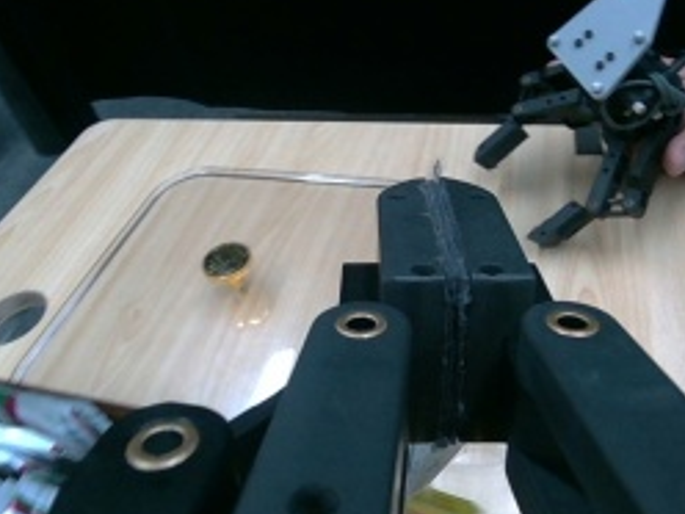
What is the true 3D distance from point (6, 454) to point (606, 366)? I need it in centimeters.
Just about 29.7 centimeters.

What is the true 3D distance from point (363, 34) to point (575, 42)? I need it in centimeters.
Just about 93.9 centimeters.

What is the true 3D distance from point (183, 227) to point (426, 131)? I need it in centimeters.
Just about 22.1 centimeters.

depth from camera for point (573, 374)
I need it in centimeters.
The camera is 6.7 centimeters from point (573, 374).

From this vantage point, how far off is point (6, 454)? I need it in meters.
It's about 0.288 meters away.

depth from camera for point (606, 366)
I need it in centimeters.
The depth is 6.8 centimeters.

